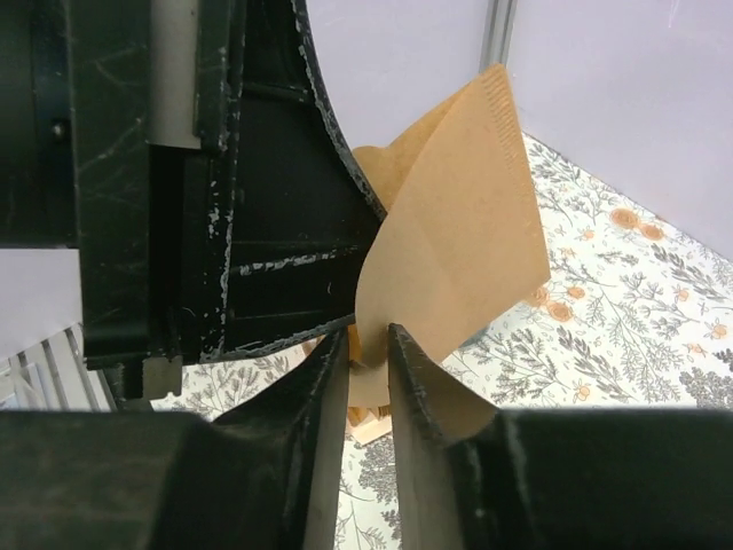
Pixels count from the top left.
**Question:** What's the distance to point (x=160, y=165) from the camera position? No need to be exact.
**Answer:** It's roughly 0.08 m from the lens.

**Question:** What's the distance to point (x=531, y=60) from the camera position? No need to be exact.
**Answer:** It's roughly 0.68 m from the lens.

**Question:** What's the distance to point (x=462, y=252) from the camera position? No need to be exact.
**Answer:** It's roughly 0.15 m from the lens.

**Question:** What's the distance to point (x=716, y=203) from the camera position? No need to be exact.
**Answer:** It's roughly 0.57 m from the lens.

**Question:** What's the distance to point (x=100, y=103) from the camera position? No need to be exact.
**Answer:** It's roughly 0.07 m from the lens.

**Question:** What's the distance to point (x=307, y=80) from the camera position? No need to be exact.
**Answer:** It's roughly 0.10 m from the lens.

